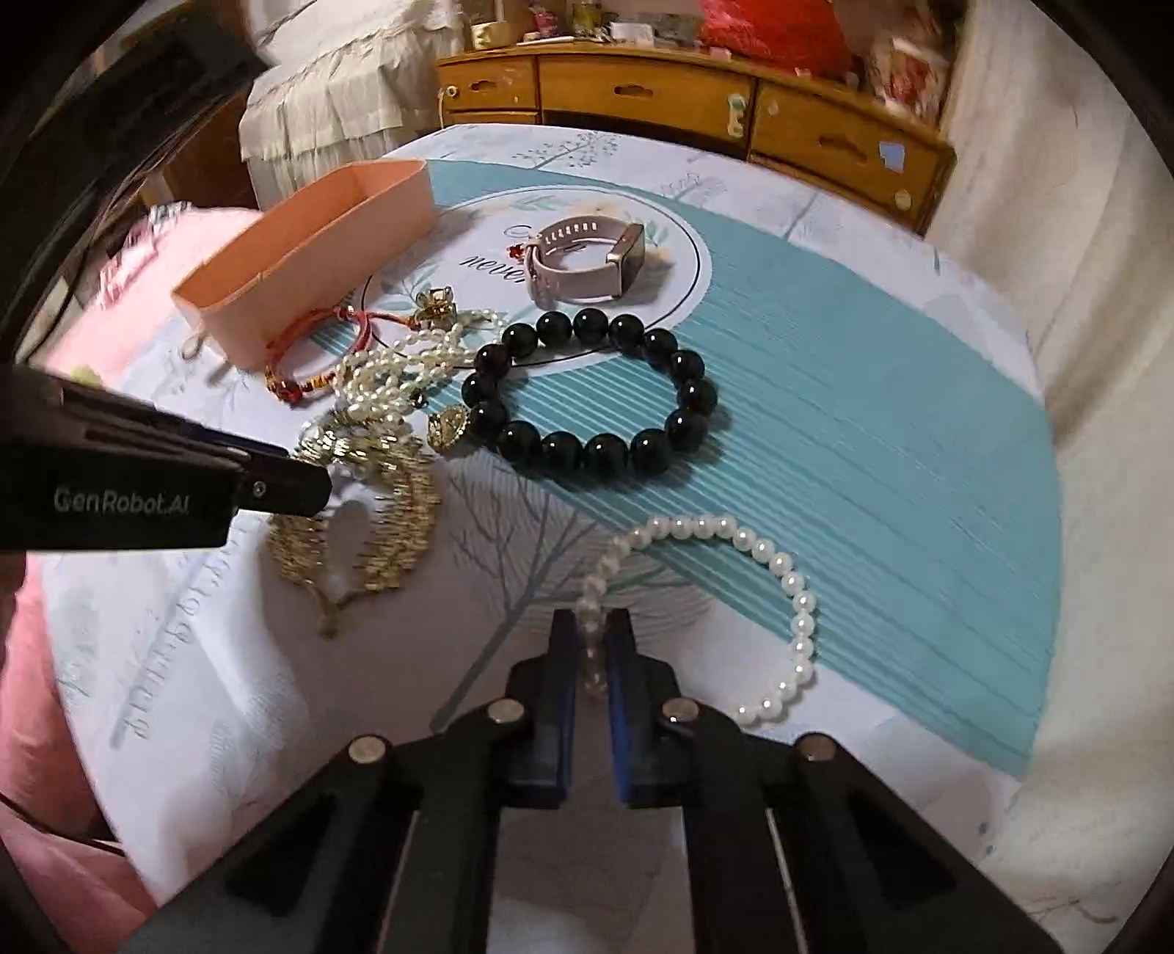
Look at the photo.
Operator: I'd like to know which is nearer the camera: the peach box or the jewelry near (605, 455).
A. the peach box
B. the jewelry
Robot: B
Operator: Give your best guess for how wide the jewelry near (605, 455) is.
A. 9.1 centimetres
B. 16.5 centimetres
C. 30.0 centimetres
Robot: A
